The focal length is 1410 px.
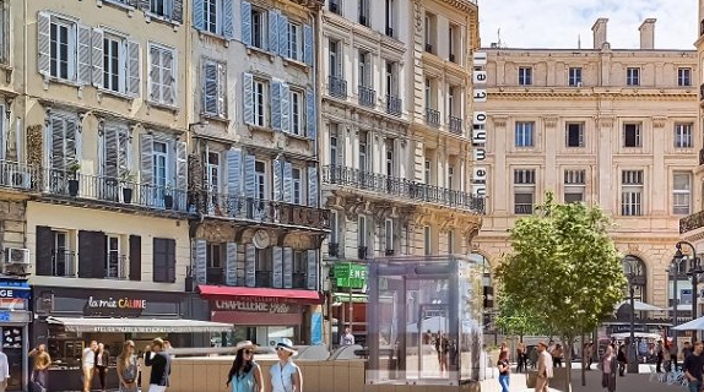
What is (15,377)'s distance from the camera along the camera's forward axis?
3815cm

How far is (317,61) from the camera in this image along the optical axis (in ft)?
170

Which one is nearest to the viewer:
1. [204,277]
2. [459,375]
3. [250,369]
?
[250,369]

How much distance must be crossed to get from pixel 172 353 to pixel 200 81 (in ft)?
38.4

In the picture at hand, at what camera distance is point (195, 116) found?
45.3 m

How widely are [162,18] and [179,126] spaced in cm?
337

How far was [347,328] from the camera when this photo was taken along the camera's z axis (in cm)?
5419

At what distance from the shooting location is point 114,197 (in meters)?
41.4

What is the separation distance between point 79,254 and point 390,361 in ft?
41.7

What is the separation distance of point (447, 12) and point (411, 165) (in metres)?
7.87

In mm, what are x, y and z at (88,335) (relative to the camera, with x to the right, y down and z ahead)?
(-7477, 3967, 40615)

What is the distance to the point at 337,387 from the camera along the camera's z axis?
31.7m

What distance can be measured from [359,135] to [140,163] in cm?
1378

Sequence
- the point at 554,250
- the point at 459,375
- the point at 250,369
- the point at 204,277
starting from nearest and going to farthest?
the point at 250,369, the point at 459,375, the point at 554,250, the point at 204,277

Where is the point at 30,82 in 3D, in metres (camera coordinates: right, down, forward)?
(-8.64, -3.05, 38.57)

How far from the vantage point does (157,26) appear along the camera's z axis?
144 feet

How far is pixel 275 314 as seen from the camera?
49219 mm

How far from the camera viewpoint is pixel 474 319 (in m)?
31.4

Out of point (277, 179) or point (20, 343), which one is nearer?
point (20, 343)

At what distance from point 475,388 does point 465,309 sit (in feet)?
6.16

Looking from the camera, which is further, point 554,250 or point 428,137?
point 428,137

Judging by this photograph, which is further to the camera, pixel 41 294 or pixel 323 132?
pixel 323 132

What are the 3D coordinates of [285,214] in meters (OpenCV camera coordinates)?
(-2.31, 0.66, 49.03)
